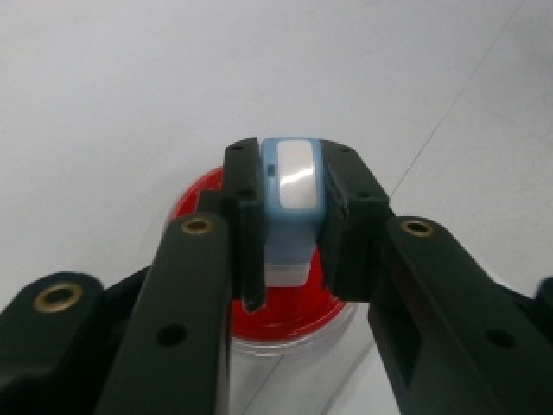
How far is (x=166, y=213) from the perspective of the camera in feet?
0.521

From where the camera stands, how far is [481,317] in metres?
0.057

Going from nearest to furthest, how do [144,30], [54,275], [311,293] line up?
[54,275]
[311,293]
[144,30]

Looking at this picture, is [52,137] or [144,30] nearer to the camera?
[52,137]

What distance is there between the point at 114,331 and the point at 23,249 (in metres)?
0.102

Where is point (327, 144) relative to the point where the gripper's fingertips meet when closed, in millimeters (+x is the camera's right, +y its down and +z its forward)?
(14, -14, 2)

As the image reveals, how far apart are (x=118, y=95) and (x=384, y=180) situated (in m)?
0.140

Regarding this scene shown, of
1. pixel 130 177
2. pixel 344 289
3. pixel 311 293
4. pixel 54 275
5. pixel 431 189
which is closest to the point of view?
pixel 54 275

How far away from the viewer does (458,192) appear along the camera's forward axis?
0.187 meters

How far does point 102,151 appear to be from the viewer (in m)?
0.170

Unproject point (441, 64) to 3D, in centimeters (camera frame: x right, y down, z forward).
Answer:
(10.3, -9.0, 23.9)

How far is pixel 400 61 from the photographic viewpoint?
23.5 centimetres

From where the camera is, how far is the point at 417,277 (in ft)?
0.216

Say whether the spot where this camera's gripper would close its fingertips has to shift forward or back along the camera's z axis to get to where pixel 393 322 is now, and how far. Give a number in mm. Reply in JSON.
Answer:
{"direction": "back", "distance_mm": 29}

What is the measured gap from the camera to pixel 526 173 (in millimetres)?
200

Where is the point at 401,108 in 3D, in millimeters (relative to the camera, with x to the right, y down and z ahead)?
(70, -56, 213)

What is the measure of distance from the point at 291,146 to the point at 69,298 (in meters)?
0.067

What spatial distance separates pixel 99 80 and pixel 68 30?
4.6 centimetres

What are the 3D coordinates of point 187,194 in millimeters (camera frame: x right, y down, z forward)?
(-35, -5, 148)

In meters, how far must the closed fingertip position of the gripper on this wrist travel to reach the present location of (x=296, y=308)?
0.048

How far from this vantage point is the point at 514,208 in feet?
0.613

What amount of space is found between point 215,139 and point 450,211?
118mm

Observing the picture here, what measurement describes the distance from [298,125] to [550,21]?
9.03 inches

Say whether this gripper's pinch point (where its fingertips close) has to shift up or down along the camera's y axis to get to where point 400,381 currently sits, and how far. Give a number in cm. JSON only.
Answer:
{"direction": "down", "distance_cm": 3.8}

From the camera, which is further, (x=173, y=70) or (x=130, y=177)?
(x=173, y=70)

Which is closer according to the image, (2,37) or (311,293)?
(311,293)

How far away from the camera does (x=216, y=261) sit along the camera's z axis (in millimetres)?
68
